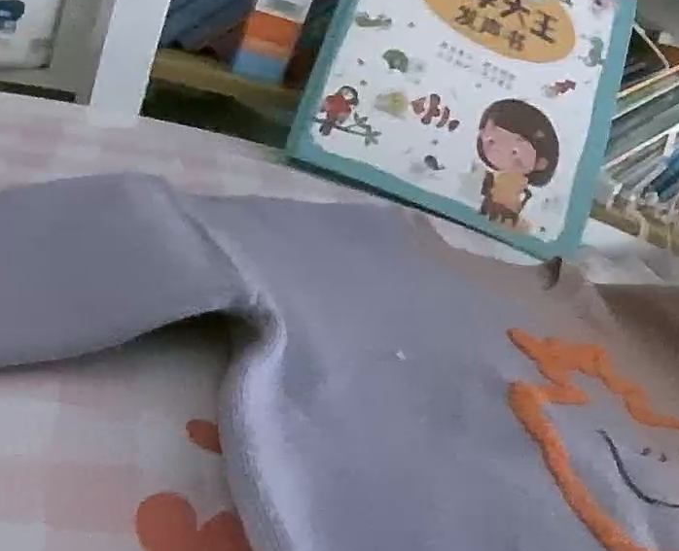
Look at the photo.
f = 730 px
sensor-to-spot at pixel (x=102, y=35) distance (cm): 49
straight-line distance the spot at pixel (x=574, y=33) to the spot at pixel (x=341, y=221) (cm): 31
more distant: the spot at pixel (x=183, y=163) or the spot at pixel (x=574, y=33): spot at pixel (x=574, y=33)
